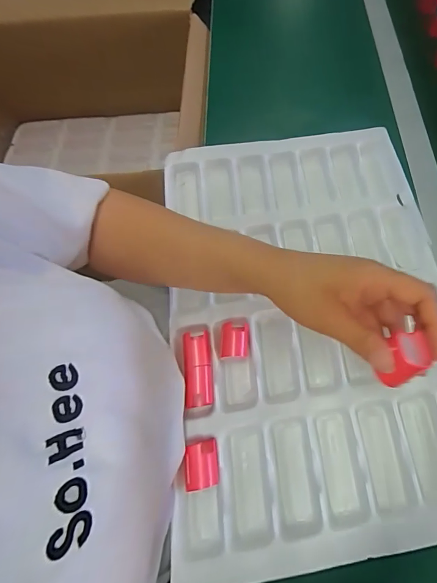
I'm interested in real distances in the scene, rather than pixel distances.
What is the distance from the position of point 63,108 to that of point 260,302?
642 mm

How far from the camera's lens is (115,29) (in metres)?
0.596

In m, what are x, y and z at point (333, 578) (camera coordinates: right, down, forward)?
(0.105, 0.228, 0.345)

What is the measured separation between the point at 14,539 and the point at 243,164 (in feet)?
1.328

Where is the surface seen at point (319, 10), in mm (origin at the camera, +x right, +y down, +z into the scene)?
(208, -583, 612)

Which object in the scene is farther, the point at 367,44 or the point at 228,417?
the point at 367,44

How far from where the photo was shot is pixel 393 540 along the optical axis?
34.2 centimetres

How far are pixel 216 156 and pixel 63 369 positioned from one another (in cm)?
33.8

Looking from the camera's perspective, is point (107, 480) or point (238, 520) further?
point (238, 520)

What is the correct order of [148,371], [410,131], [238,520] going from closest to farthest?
[148,371] → [238,520] → [410,131]

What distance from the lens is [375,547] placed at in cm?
34.6

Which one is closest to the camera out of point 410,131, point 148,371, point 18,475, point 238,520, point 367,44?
point 18,475

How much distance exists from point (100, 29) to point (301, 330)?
60.8 cm

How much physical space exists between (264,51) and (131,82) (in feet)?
1.114

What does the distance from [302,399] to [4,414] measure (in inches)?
10.07

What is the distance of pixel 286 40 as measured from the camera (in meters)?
0.698

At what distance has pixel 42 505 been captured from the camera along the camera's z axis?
23.7 cm

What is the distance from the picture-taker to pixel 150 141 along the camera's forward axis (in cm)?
78.3

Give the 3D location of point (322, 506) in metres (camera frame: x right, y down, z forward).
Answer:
(0.103, 0.184, 0.362)

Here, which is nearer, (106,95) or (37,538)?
(37,538)

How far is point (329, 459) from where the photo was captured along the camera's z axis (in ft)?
1.278

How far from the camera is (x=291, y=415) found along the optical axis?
15.32 inches

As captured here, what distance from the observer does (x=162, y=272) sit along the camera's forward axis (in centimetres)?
36.0
